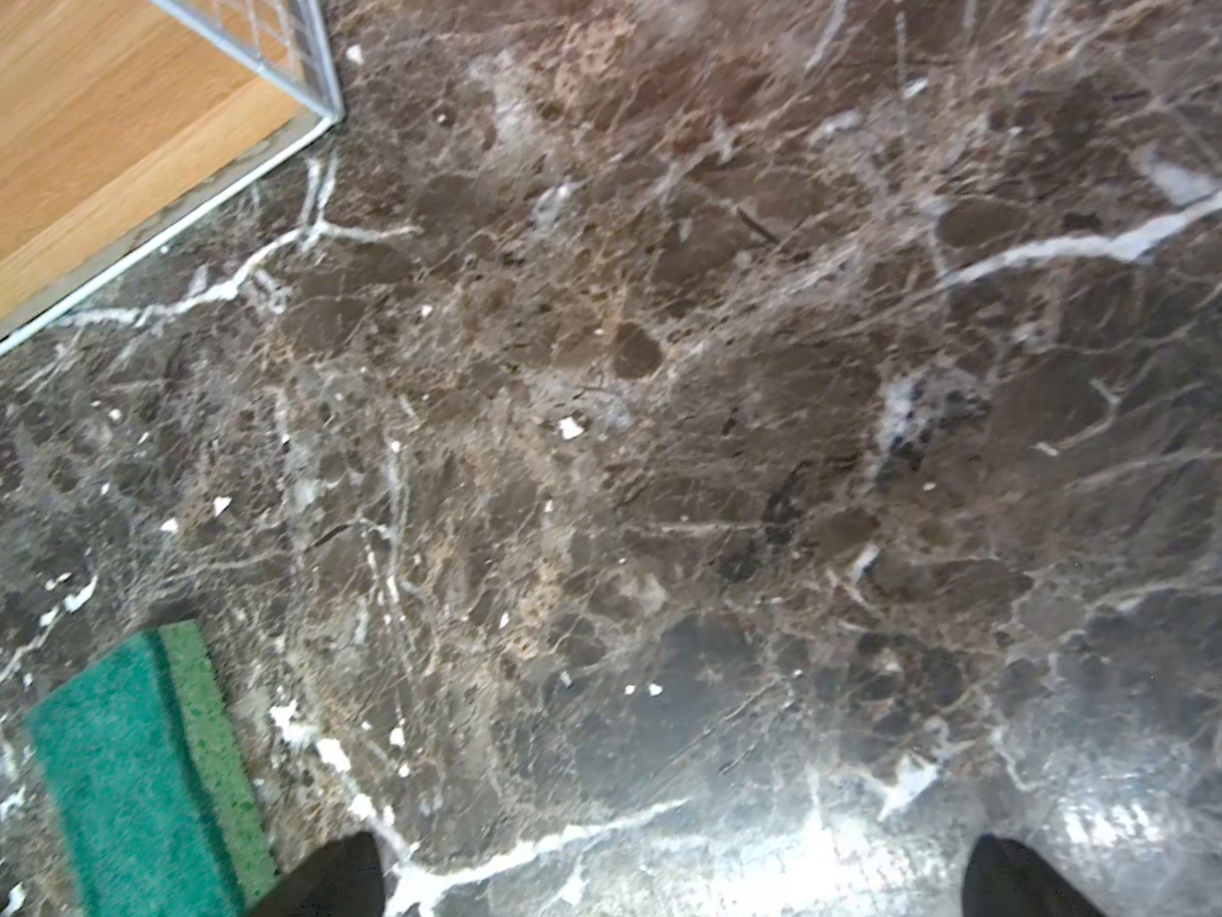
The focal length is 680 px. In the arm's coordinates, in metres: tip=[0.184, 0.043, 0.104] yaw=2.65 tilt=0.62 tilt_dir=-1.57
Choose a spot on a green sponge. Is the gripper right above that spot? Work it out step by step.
Green sponge: pixel (136, 743)
Going straight down, the gripper lands at: (784, 705)
Error right in the image ≈ -0.230 m
Error up in the image ≈ -0.026 m
Image right, in the arm's axes = (cos(yaw), sin(yaw)) = (cos(2.65), sin(2.65)) = (-0.882, 0.472)
Image up, in the arm's axes = (-sin(yaw), cos(yaw)) = (-0.472, -0.882)
Move = error right * image right + error up * image up = -0.230 * (-0.882, 0.472) + (-0.026) * (-0.472, -0.882) = (0.215, -0.086) m
Goal = tip + move = (0.184, 0.043) + (0.215, -0.086) = (0.399, -0.043) m
Length of the move = sqrt(0.215^2 + (-0.086)^2) = 0.232 m
Lined up (within 0.02 m)? 0.232 >= 0.02, so no
